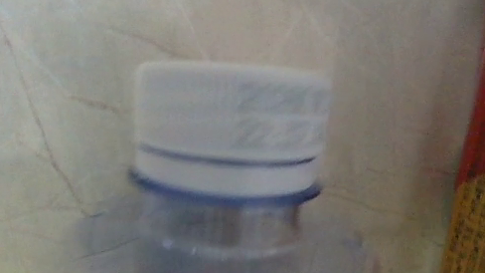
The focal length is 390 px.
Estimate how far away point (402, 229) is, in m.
0.115
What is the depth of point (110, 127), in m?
0.090
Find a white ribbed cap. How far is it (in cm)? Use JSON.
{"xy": [224, 131], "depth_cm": 8.3}
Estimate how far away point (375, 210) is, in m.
0.112
